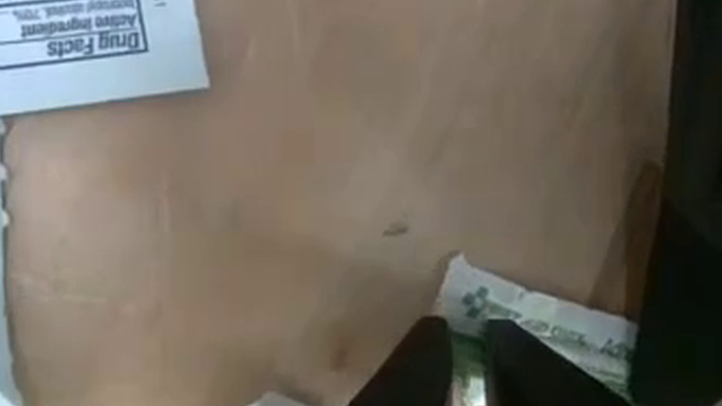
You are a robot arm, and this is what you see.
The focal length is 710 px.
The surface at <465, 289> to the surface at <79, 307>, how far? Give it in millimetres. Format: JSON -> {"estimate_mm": 50}
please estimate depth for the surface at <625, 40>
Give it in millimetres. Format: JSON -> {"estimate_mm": 101}
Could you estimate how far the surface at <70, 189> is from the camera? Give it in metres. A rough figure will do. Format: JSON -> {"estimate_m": 0.09}
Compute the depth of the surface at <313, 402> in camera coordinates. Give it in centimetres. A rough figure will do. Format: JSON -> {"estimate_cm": 9}
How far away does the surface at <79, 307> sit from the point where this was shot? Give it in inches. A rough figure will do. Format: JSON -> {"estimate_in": 3}
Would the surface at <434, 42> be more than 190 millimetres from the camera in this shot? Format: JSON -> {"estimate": false}
